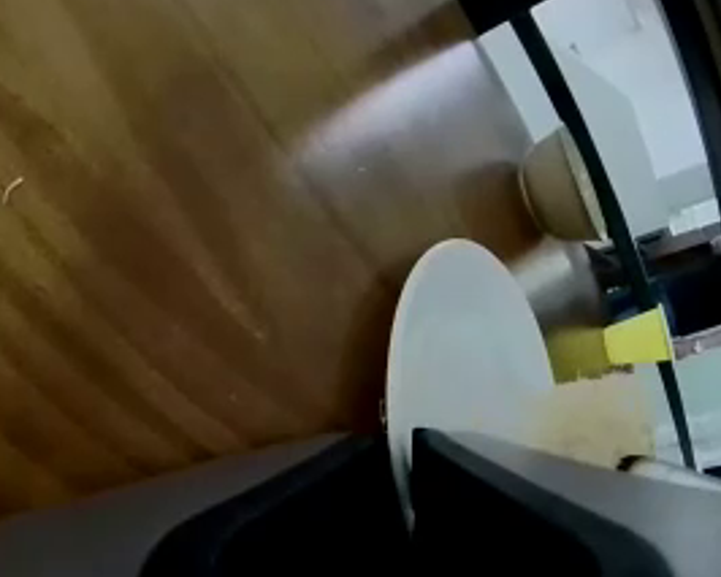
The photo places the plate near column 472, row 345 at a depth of 0.153 meters.
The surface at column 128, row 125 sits 0.079 meters from the camera.
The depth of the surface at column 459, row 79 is 0.273 meters.
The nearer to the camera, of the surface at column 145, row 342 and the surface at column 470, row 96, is the surface at column 145, row 342.
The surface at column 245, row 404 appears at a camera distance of 0.088 meters.
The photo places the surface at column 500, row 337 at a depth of 0.166 meters.
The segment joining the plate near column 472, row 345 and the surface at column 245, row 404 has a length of 0.094 meters.
